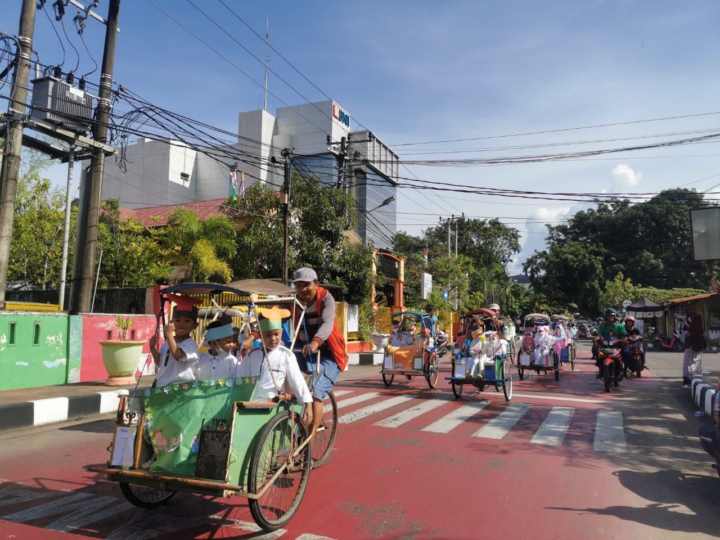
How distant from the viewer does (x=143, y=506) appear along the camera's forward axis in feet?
13.5

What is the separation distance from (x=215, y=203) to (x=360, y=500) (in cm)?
2711

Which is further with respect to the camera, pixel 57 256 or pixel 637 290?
pixel 637 290

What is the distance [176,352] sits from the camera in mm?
4102

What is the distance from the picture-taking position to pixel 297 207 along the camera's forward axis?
1978 centimetres

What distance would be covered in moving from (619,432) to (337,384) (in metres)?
6.72

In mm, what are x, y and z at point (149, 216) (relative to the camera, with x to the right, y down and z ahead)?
(-11146, -2820, 27156)

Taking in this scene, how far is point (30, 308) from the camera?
12234mm

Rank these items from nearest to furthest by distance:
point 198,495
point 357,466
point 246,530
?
point 246,530 < point 198,495 < point 357,466

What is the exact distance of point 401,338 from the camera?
12.4 metres

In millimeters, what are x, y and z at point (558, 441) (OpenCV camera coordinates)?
(2612, 2263, 6742)

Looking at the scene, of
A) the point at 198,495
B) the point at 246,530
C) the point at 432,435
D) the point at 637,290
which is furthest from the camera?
the point at 637,290

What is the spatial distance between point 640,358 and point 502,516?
12.3 meters

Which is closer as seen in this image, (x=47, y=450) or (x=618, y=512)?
(x=618, y=512)

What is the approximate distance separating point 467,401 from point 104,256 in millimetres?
17184

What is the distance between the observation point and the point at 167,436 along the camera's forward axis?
3.68 m

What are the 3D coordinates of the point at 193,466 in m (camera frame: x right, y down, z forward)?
(-1.16, 1.37, 3.56)

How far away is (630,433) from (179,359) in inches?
253

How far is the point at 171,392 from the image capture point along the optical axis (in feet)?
12.3

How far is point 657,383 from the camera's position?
518 inches

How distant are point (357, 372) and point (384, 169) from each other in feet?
111

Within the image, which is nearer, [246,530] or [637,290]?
[246,530]

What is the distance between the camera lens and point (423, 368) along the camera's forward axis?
11.5 m
